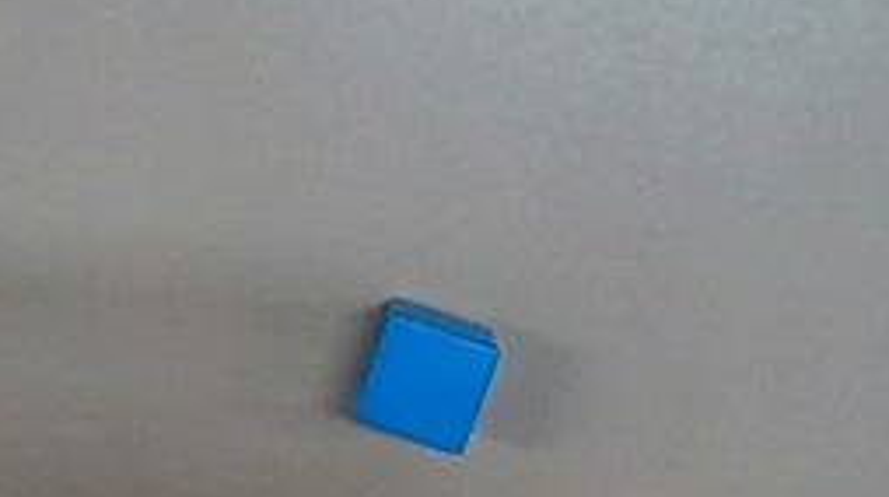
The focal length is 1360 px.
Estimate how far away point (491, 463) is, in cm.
63.0
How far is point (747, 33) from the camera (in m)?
0.58
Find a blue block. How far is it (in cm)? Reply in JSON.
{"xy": [432, 376], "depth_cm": 57.2}
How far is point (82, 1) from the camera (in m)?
0.59
